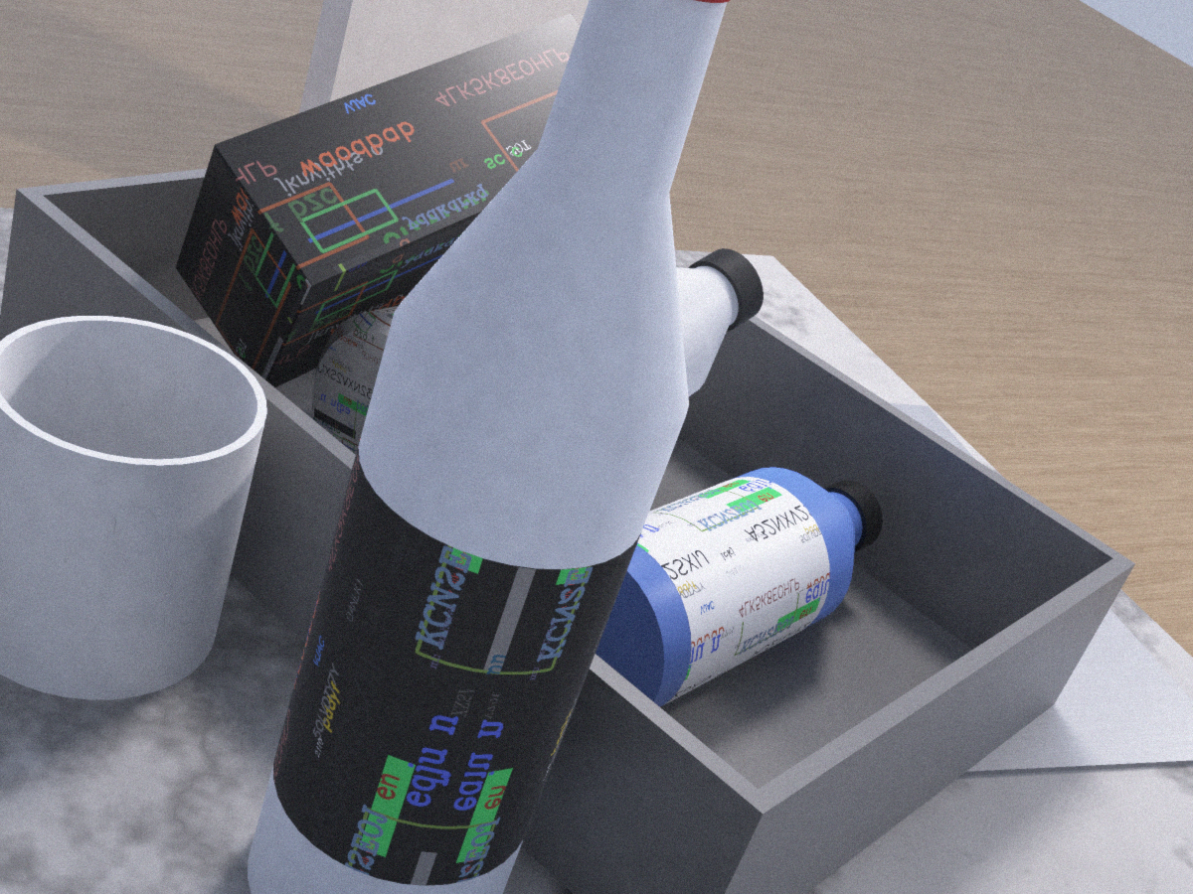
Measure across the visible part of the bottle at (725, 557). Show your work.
Real span ≈ 6.3 cm
Edges: (692, 495), (773, 645)
Span in the image = √((773 - 692)² + (645 - 495)²) = 170 px
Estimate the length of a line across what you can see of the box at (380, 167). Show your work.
Real span ≈ 19.2 cm
Edges: (201, 305), (574, 19)
Span in the image = √((574 - 201)² + (305 - 19)²) = 470 px
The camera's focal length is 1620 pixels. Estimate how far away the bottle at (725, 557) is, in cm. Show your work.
Distance from the camera = focal length · real span / span in the image = 1620 · 6.3 / 170 = 60.0 cm
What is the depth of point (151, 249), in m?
0.685
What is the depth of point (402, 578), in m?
0.394
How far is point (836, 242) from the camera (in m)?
3.247
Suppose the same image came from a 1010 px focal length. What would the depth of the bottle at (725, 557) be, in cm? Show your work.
Distance from the camera = focal length · real span / span in the image = 1010 · 6.3 / 170 = 37.4 cm
